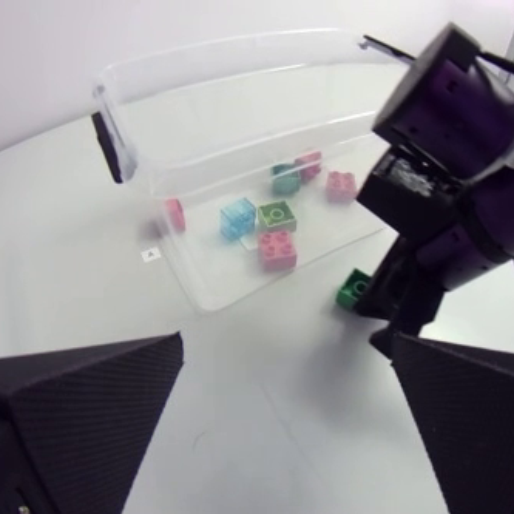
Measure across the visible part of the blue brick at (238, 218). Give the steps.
Actual size ~ 4.1 cm
Endpoints: (221, 227), (255, 210)
Size in the image = sqrt((255 - 221)**2 + (227 - 210)**2) = 38 px
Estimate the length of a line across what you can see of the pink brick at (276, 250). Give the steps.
Actual size ~ 4.0 cm
Endpoints: (273, 231), (280, 271)
Size in the image = sqrt((280 - 273)**2 + (271 - 231)**2) = 41 px
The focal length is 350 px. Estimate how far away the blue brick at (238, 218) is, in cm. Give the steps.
Depth = focal length * actual size / size in the image = 350 * 4.1 / 38 = 37.8 cm
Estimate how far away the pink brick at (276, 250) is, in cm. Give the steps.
Depth = focal length * actual size / size in the image = 350 * 4.0 / 41 = 34.1 cm
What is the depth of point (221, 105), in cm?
30.7
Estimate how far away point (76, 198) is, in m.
0.382
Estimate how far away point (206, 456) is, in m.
0.224
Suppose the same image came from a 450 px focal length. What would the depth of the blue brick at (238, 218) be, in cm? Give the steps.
Depth = focal length * actual size / size in the image = 450 * 4.1 / 38 = 48.6 cm
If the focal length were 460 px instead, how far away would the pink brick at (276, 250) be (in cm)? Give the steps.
Depth = focal length * actual size / size in the image = 460 * 4.0 / 41 = 44.9 cm
